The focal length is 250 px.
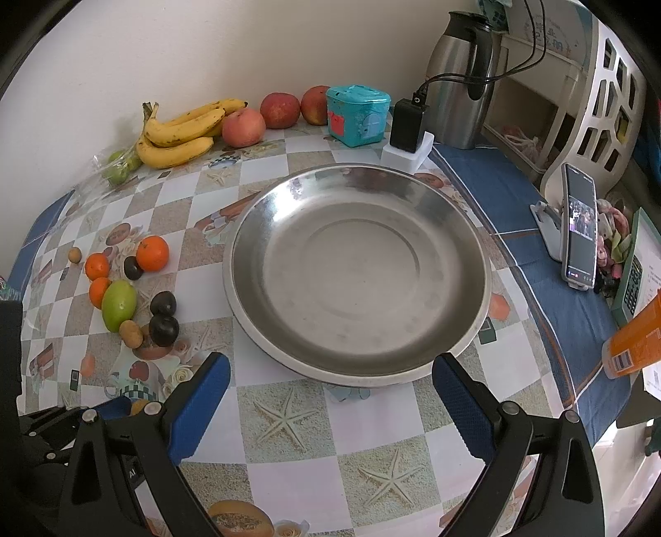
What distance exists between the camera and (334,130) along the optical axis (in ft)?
1.14

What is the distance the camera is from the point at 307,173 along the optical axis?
257mm

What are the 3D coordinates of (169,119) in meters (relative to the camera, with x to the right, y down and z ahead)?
(-0.337, -0.348, 0.370)

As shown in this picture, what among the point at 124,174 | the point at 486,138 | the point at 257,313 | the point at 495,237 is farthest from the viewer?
the point at 486,138

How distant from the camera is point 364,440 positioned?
0.15 metres

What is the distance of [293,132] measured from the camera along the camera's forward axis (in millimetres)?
383

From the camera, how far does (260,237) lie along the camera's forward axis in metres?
0.24

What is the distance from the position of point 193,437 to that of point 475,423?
0.316 feet

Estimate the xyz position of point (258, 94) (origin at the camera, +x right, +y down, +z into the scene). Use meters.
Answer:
(-0.142, -0.381, 0.391)

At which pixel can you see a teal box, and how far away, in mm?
[357,114], 297 mm

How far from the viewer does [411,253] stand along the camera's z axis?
0.24 meters

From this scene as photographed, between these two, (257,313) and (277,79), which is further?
(277,79)

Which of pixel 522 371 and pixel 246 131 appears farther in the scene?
pixel 246 131

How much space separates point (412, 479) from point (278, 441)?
103mm

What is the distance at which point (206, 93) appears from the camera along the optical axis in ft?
1.17

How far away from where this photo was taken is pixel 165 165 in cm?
33.3

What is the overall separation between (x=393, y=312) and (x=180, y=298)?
0.20 meters

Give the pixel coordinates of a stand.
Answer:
(552,237)

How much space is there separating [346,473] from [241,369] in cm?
11.3

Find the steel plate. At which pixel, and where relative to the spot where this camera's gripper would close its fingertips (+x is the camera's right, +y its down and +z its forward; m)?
(359,273), offset (0.026, -0.046, 0.100)
